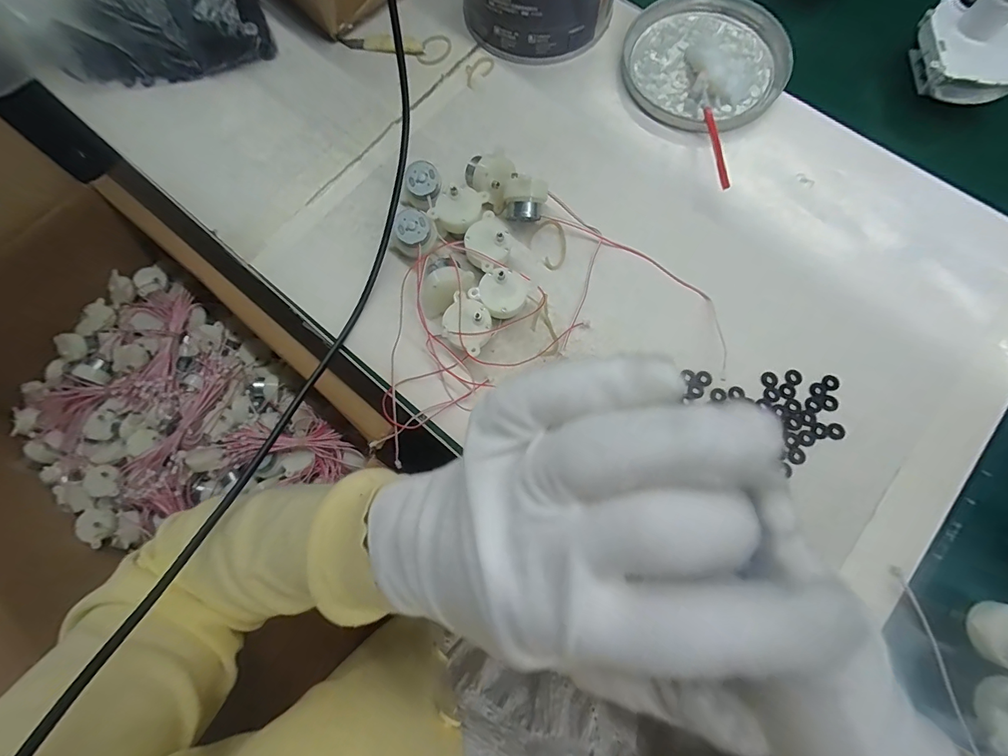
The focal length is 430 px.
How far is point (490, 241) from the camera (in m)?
0.290
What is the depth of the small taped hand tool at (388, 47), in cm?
36.9
